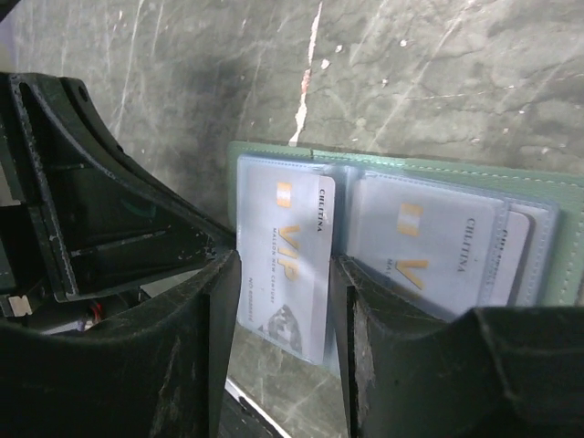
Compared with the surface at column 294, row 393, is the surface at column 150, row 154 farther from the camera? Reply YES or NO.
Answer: YES.
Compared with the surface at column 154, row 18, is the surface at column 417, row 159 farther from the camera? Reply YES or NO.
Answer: NO.
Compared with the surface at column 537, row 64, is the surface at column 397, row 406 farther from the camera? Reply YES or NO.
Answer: NO.
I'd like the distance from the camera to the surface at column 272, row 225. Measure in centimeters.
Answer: 17.0
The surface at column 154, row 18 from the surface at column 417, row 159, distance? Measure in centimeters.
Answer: 20.6
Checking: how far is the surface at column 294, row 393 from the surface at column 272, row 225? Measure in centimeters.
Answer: 9.7
